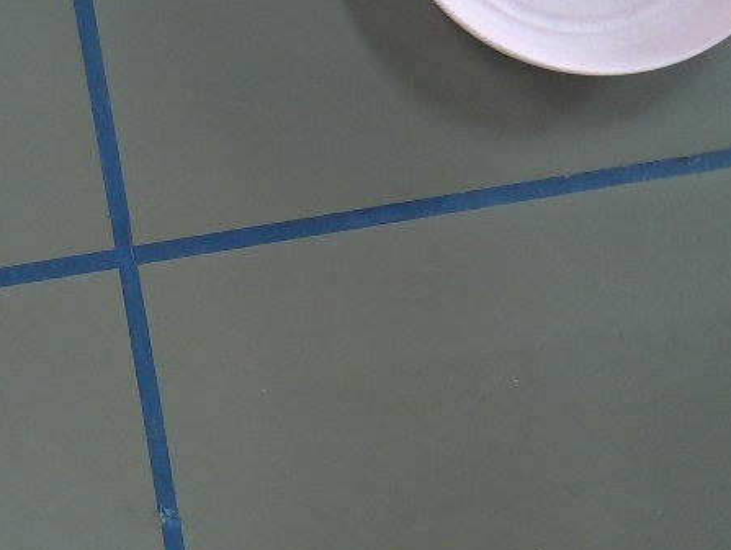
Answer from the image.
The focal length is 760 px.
From the viewpoint of this photo, point (344,370) is 394mm away.
Along the camera's viewing axis, point (257,310) is 390mm out.
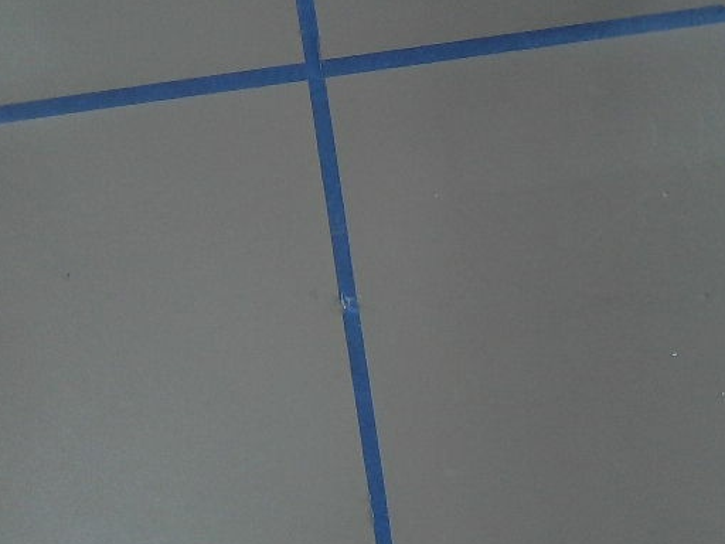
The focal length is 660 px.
From the viewpoint of this photo, point (21,524) is 401mm away.
Along the camera's viewing axis, point (615,502) is 394mm out.
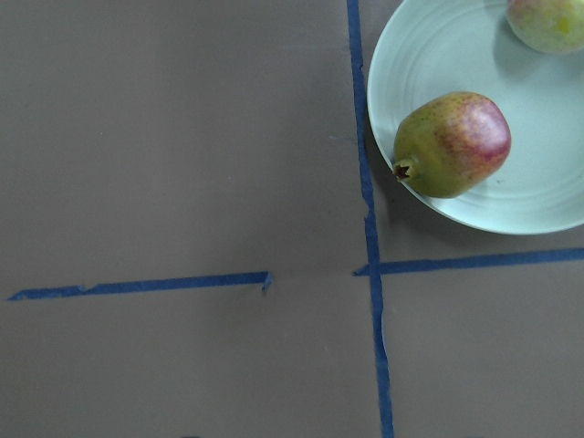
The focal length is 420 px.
From the viewpoint of this photo, point (369,285) is 364mm away.
Along the camera's viewing axis, point (380,391) is 357mm out.
